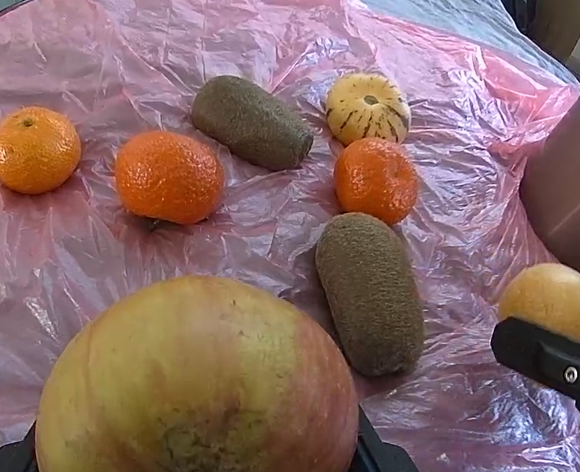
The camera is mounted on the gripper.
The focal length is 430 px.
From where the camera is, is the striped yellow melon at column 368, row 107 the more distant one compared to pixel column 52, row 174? Yep
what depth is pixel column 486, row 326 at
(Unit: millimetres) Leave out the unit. 200
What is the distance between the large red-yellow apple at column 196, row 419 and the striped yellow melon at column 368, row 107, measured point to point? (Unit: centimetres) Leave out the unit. 23.0
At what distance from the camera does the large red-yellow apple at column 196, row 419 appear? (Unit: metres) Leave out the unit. 0.060
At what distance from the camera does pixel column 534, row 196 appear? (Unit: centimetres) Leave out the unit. 30.9
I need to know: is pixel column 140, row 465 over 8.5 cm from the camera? Nope
